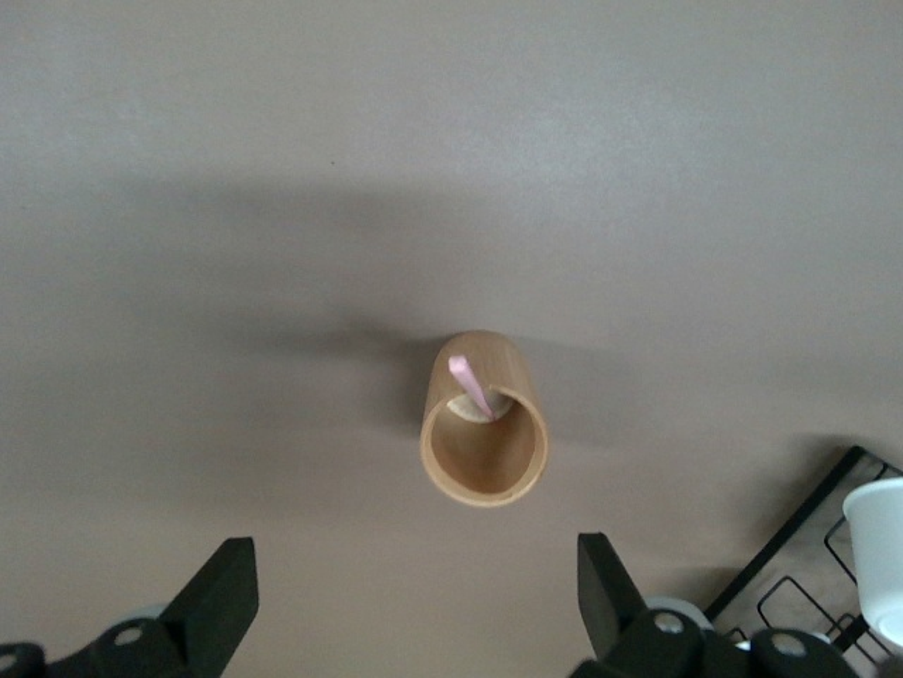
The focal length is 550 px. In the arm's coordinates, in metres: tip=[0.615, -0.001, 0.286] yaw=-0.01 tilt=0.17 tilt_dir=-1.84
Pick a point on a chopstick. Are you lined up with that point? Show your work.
Chopstick: pixel (466, 379)
Spot straight below the gripper: (453, 316)
Gap right in the picture ≈ 0.012 m
Gap up in the picture ≈ -0.011 m
Picture right, in the arm's axes = (cos(yaw), sin(yaw)) = (cos(-0.01), sin(-0.01)) = (1.000, -0.010)
Picture up, in the arm's axes = (-sin(yaw), cos(yaw)) = (0.010, 1.000)
Move = gap right * picture right + gap up * picture up = 0.012 * (1.000, -0.010) + (-0.011) * (0.010, 1.000) = (0.012, -0.011) m
Target = tip + move = (0.615, -0.001) + (0.012, -0.011) = (0.627, -0.012) m
Length of the move = sqrt(0.012^2 + (-0.011)^2) = 0.016 m
Lined up (within 0.02 m)? 0.016 < 0.02, so yes
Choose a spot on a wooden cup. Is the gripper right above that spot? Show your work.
Wooden cup: pixel (484, 424)
Spot straight below the gripper: (453, 316)
Gap right in the picture ≈ 0.026 m
Gap up in the picture ≈ -0.086 m
Picture right, in the arm's axes = (cos(yaw), sin(yaw)) = (cos(-0.01), sin(-0.01)) = (1.000, -0.010)
Picture up, in the arm's axes = (-sin(yaw), cos(yaw)) = (0.010, 1.000)
Move = gap right * picture right + gap up * picture up = 0.026 * (1.000, -0.010) + (-0.086) * (0.010, 1.000) = (0.025, -0.086) m
Target = tip + move = (0.615, -0.001) + (0.025, -0.086) = (0.640, -0.087) m
Length of the move = sqrt(0.025^2 + (-0.086)^2) = 0.090 m
Lined up (within 0.02 m)? 0.090 >= 0.02, so no
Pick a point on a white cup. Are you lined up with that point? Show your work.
White cup: pixel (881, 552)
Spot straight below the gripper: (453, 316)
Gap right in the picture ≈ 0.288 m
Gap up in the picture ≈ -0.135 m
Picture right, in the arm's axes = (cos(yaw), sin(yaw)) = (cos(-0.01), sin(-0.01)) = (1.000, -0.010)
Picture up, in the arm's axes = (-sin(yaw), cos(yaw)) = (0.010, 1.000)
Move = gap right * picture right + gap up * picture up = 0.288 * (1.000, -0.010) + (-0.135) * (0.010, 1.000) = (0.287, -0.138) m
Target = tip + move = (0.615, -0.001) + (0.287, -0.138) = (0.902, -0.139) m
Length of the move = sqrt(0.287^2 + (-0.138)^2) = 0.318 m
Lined up (within 0.02 m)? 0.318 >= 0.02, so no
